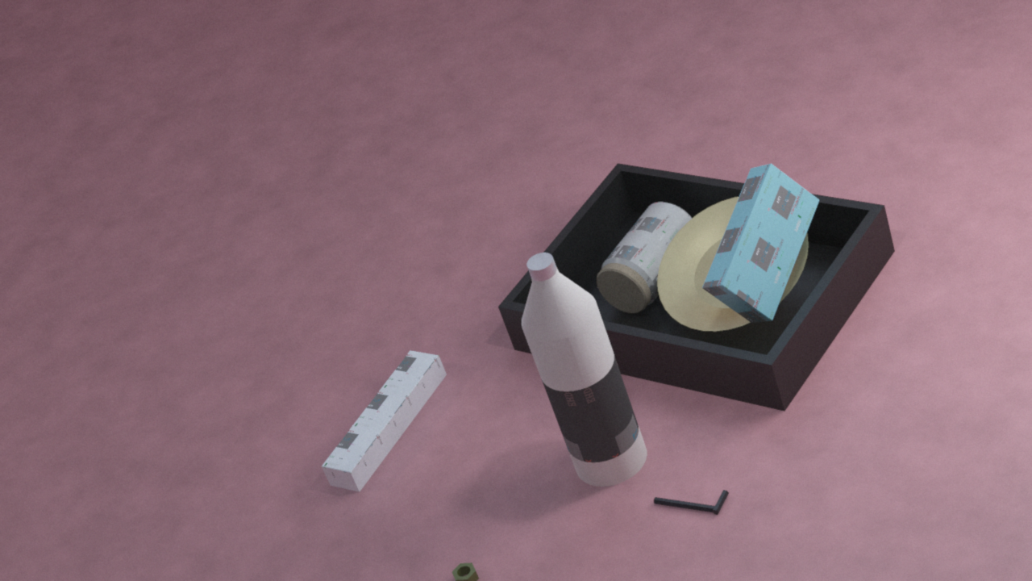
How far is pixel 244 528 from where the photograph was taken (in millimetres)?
2607

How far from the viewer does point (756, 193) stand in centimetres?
253.5

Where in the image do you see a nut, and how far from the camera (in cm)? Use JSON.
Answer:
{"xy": [464, 570], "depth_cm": 243.1}

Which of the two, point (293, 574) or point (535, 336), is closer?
point (535, 336)

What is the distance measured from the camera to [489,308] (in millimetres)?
2804

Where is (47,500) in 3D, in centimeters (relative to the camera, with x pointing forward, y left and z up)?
(276.0, 61.3, -27.5)

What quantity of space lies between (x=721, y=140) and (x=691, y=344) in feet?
1.702

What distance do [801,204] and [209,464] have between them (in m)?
0.828

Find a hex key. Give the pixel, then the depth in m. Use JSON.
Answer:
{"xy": [694, 505], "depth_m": 2.404}

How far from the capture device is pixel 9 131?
355.2cm

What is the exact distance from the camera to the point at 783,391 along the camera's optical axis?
2480 mm

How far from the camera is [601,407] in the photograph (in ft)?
7.900

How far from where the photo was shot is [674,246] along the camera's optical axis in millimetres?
2684

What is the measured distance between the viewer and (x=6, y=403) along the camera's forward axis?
2.954 metres

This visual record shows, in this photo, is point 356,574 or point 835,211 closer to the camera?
point 356,574

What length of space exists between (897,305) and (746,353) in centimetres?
22.9

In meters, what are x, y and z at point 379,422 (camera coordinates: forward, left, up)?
(2.633, 0.171, -0.165)

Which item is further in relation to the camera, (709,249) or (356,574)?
(709,249)

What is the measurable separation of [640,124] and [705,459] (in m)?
0.716
